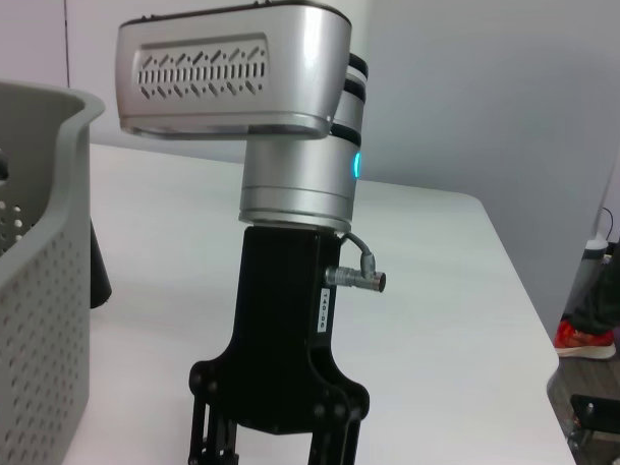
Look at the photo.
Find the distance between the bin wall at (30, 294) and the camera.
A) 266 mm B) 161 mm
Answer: A) 266 mm
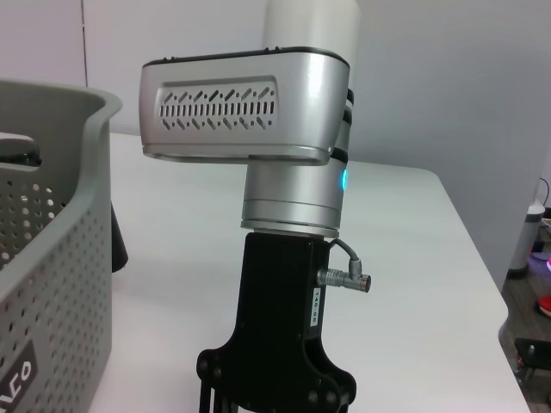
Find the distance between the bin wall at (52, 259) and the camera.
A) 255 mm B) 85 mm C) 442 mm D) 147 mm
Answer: A) 255 mm
